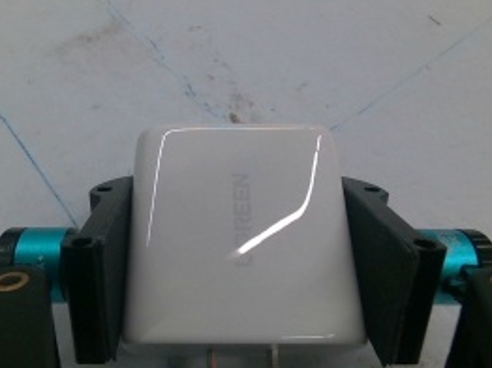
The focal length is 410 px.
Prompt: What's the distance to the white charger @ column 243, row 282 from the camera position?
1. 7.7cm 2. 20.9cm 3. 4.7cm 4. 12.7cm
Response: 1

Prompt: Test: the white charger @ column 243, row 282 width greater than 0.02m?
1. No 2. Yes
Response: 2

